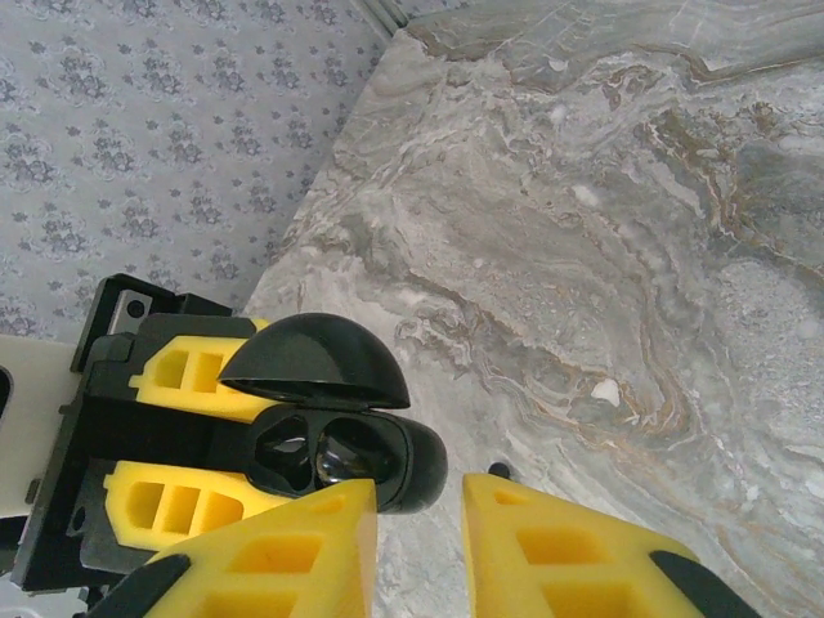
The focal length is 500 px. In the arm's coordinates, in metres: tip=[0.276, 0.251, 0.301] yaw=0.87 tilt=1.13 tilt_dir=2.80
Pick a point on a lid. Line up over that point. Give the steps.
Lid: at (310, 359)
Where the gripper would land: (712, 580)
Error right in the picture ≈ -0.011 m
Error up in the picture ≈ 0.024 m
Picture right, in the arm's axes = (cos(yaw), sin(yaw)) = (cos(0.87), sin(0.87)) = (0.645, 0.764)
Picture up, in the arm's axes = (-sin(yaw), cos(yaw)) = (-0.764, 0.645)
Move = error right × picture right + error up × picture up = -0.011 × (0.645, 0.764) + 0.024 × (-0.764, 0.645) = (-0.025, 0.007) m
Target = tip + move = (0.276, 0.251) + (-0.025, 0.007) = (0.251, 0.258) m
Length of the move = √((-0.025)² + 0.007²) = 0.026 m
Lined up to begin with (within 0.02 m)? 0.026 ≥ 0.02, so no
